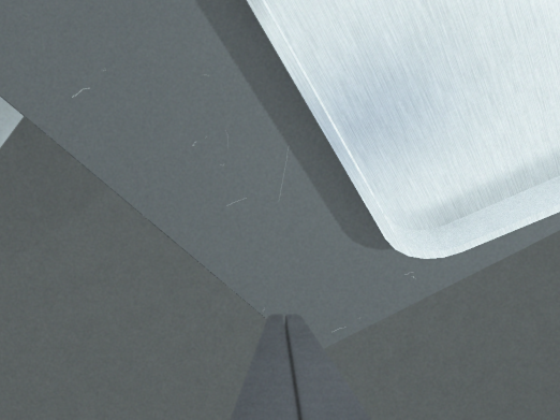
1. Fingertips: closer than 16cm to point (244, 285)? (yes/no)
No
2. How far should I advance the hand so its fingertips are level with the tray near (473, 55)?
Roughly 14.4cm
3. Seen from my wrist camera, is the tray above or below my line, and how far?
0.7cm up
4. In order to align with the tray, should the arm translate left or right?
Right
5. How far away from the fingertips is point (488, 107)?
Roughly 18.6cm
